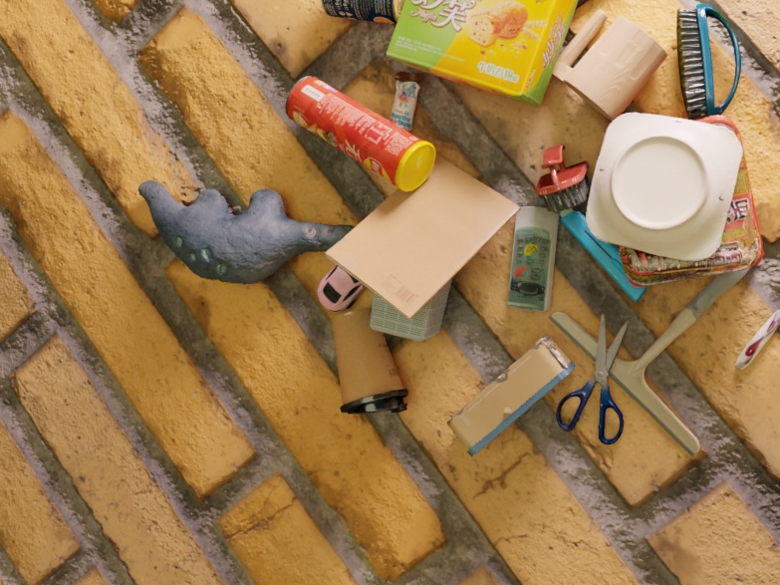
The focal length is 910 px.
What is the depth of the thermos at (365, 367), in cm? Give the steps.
Edges: (365, 308), (375, 412)
True size across the view ≈ 14.1 cm
Size in the image = sqrt((375 - 365)^2 + (412 - 308)^2) = 104 px
Depth = focal length * true size / size in the image = 910 * 14.1 / 104 = 123.4 cm
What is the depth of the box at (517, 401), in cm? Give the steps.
Edges: (459, 439), (561, 350)
True size across the view ≈ 17.2 cm
Size in the image = sqrt((561 - 459)^2 + (439 - 350)^2) = 135 px
Depth = focal length * true size / size in the image = 910 * 17.2 / 135 = 115.9 cm
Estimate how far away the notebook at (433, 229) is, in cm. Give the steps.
Edges: (475, 178), (367, 287)
True size across the view ≈ 19.7 cm
Size in the image = sqrt((475 - 367)^2 + (287 - 178)^2) = 153 px
Depth = focal length * true size / size in the image = 910 * 19.7 / 153 = 117.2 cm
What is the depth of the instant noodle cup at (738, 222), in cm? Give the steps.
Edges: (702, 117), (702, 277)
True size across the view ≈ 19.4 cm
Size in the image = 277 - 117 = 160 px
Depth = focal length * true size / size in the image = 910 * 19.4 / 160 = 110.3 cm
